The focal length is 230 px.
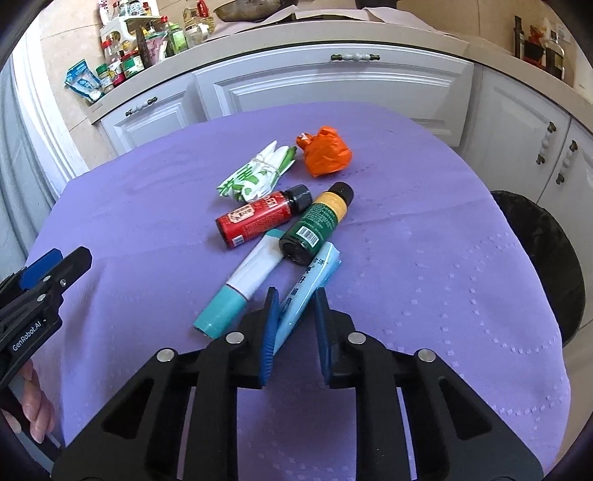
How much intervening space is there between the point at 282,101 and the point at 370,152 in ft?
1.290

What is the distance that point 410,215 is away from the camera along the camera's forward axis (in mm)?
158

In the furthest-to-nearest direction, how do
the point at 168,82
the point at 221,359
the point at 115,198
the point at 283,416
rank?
the point at 168,82 → the point at 115,198 → the point at 283,416 → the point at 221,359

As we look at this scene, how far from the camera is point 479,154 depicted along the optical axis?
530 mm

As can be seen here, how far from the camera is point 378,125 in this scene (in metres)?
0.265

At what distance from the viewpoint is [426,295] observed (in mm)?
117

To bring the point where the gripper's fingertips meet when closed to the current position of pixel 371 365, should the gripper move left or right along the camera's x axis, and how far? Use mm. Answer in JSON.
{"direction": "right", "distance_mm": 23}

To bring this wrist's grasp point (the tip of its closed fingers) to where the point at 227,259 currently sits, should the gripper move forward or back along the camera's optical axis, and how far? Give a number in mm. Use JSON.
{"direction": "forward", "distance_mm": 25}

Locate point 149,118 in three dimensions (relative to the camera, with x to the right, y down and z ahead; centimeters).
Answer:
(-44.4, -36.2, 50.9)

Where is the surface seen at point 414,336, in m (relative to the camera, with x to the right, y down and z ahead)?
(0.063, 0.053, 0.104)

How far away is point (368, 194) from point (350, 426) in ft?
0.534

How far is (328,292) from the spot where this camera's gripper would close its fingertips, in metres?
0.018

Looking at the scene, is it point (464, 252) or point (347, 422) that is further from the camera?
point (464, 252)

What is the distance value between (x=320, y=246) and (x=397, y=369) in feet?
0.276

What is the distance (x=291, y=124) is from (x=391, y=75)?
1.284 ft

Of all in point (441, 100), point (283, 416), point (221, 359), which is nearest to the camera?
point (221, 359)

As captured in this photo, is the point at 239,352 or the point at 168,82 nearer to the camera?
the point at 239,352

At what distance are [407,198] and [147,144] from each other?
0.454 metres

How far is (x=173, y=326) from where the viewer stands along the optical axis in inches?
4.93

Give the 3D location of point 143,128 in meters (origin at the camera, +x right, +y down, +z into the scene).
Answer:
(-0.474, -0.342, 0.527)

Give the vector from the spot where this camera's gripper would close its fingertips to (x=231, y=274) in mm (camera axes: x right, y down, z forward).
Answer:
(-45, -13, 17)

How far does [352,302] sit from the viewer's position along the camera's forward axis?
12.3 centimetres

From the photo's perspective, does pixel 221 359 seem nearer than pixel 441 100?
Yes

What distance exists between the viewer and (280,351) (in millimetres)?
111

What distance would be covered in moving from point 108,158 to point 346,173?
2.722 ft

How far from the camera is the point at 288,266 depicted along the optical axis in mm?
143

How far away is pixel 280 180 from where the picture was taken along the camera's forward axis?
8.10 inches
